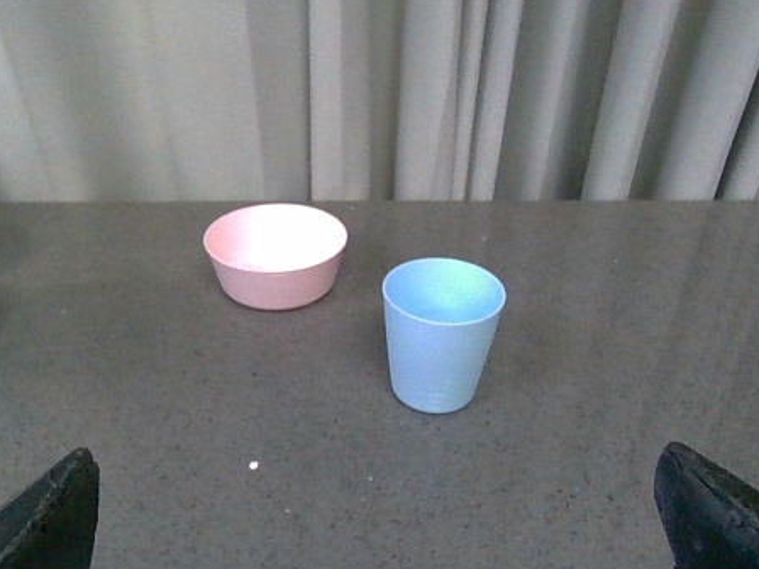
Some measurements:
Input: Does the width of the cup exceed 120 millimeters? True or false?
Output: false
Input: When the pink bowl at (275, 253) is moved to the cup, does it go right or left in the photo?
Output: right
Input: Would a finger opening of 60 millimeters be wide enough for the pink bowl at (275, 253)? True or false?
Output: false
